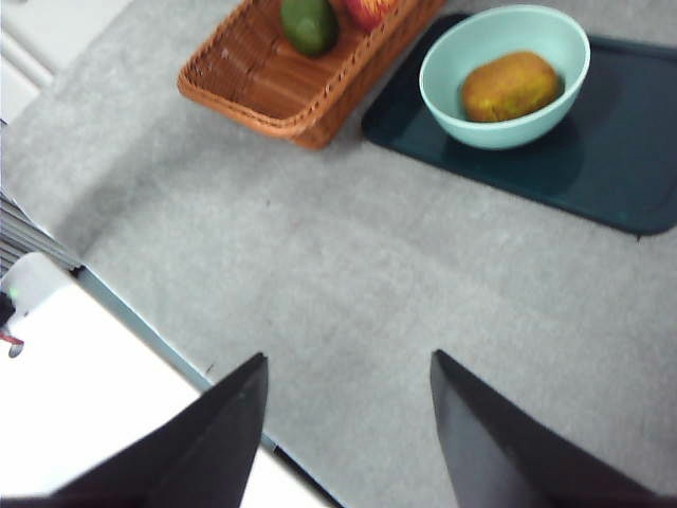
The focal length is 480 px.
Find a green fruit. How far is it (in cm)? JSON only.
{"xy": [309, 23], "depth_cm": 47.2}
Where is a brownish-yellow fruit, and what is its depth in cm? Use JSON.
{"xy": [508, 87], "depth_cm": 35.6}
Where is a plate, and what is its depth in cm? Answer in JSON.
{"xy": [624, 170], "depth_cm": 34.0}
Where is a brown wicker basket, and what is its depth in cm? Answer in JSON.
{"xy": [287, 74], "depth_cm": 51.8}
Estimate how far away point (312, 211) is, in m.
0.426
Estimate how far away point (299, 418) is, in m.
0.342
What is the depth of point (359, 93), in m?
0.454
